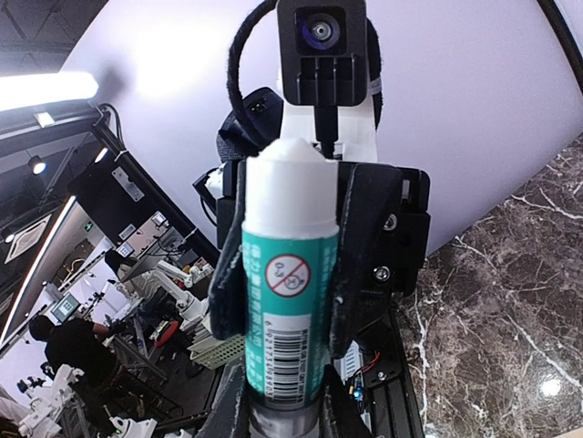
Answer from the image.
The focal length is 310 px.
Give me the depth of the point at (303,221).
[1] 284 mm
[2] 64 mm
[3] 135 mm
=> [2] 64 mm
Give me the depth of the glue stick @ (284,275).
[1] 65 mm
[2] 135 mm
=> [1] 65 mm
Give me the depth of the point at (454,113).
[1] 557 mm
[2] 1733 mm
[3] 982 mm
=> [1] 557 mm
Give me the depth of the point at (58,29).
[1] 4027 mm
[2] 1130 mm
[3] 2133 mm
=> [3] 2133 mm
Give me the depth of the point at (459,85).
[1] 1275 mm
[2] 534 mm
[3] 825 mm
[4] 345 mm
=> [2] 534 mm
